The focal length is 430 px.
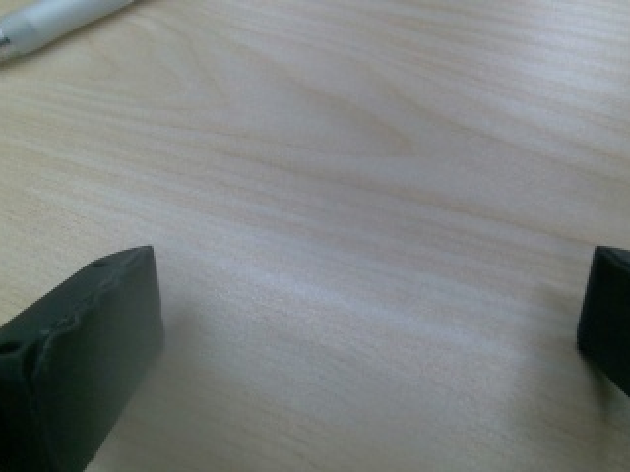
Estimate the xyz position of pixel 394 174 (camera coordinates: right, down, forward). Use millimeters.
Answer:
(22, -17, 116)

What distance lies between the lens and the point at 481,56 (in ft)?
0.443

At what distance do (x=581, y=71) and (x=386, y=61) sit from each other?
6.2cm

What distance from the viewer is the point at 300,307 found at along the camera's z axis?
0.331ft

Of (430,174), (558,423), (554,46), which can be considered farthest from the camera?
(554,46)

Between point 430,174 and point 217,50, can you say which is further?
point 217,50

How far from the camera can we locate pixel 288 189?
115 mm

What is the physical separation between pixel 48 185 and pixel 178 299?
0.052 m

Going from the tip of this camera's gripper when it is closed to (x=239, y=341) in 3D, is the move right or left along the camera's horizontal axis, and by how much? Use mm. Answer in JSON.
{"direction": "left", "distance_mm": 31}

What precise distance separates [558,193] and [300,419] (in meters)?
0.087

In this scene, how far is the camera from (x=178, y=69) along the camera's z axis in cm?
13.7

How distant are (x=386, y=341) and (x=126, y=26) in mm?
134

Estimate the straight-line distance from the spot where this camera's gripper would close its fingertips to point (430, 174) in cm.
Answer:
3.0

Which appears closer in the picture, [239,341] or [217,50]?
[239,341]

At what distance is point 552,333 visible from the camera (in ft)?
0.314

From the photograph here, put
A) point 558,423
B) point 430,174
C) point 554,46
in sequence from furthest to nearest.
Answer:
point 554,46 > point 430,174 > point 558,423

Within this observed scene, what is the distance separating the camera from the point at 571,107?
125 millimetres

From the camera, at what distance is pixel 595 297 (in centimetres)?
7.8

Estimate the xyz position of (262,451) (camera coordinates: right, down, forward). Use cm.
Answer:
(-1.1, 4.4, 8.8)

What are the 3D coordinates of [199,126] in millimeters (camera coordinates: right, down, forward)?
(-33, -32, 126)

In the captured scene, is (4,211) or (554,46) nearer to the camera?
(4,211)

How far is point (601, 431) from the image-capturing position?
8.6 centimetres

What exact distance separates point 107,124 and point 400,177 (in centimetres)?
8.7

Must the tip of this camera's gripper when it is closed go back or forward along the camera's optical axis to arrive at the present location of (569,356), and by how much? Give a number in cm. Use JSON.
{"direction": "back", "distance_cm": 1.9}

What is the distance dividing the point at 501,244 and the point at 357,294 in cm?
3.9

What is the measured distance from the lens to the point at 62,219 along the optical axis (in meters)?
0.114

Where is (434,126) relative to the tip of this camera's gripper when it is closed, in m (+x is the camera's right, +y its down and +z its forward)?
(0.021, -0.038, 0.011)
